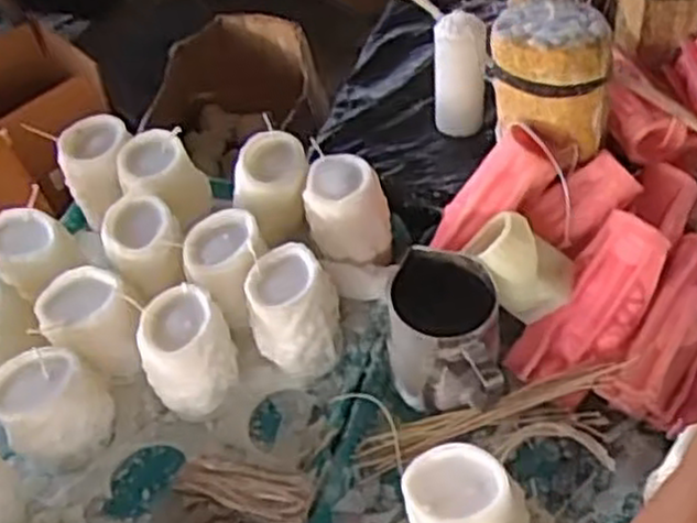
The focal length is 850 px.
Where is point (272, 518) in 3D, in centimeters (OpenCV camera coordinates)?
(-5.4, 18.4, 60.8)

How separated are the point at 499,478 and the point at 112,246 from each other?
0.36 metres

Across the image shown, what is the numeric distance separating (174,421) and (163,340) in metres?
0.10

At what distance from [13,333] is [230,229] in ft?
0.60

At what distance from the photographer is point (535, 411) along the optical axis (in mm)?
645

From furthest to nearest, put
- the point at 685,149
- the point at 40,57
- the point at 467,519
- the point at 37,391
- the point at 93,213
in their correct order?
the point at 40,57
the point at 93,213
the point at 685,149
the point at 37,391
the point at 467,519

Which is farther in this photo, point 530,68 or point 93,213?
point 93,213

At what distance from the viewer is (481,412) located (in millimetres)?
638

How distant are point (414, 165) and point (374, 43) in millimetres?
194

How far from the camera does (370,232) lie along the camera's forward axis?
0.72m

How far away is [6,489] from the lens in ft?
1.99

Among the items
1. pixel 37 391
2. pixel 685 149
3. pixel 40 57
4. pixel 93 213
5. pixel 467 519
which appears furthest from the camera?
pixel 40 57

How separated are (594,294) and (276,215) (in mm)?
277

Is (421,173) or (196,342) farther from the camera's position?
(421,173)

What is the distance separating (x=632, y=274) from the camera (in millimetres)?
638

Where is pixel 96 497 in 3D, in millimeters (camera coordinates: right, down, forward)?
(-194, 182, 666)

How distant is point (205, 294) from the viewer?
2.149 ft

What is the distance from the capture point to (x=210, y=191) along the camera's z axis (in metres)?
0.83

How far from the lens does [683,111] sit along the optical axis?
0.68 meters

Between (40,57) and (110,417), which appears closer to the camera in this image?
(110,417)

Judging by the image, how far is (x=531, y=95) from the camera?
2.152ft

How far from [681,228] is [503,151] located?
160 mm

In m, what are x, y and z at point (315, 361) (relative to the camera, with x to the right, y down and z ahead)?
(-0.026, 0.082, 0.692)
